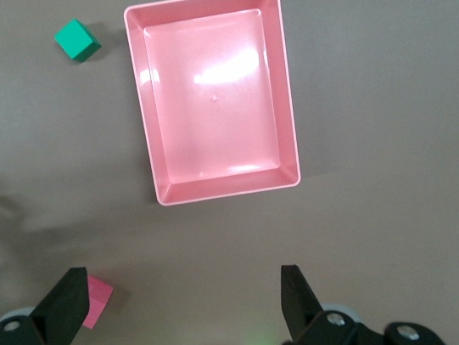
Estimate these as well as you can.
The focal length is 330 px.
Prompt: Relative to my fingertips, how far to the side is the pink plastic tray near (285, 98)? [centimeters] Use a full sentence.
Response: In the left-right direction, the pink plastic tray is displaced from the claw by 14.4 centimeters to the right.

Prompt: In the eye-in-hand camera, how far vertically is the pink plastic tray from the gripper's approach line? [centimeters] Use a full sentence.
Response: The gripper-frame vertical offset from the gripper line to the pink plastic tray comes out to 10.1 centimeters up.

